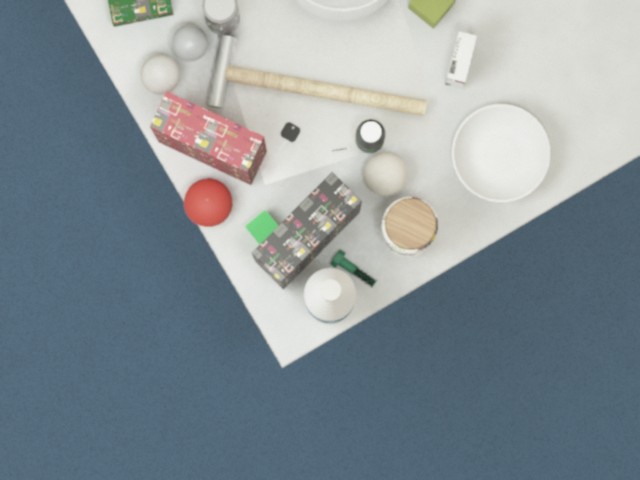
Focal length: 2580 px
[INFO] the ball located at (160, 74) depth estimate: 3.93 m.
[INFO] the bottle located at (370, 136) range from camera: 3.88 m.
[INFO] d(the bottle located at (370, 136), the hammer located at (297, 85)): 0.16 m.
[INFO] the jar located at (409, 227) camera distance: 3.83 m.
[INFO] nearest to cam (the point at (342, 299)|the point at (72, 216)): The point at (342, 299).
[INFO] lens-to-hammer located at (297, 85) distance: 3.96 m.
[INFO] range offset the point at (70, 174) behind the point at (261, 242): 0.75 m.
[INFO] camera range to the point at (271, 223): 3.93 m.
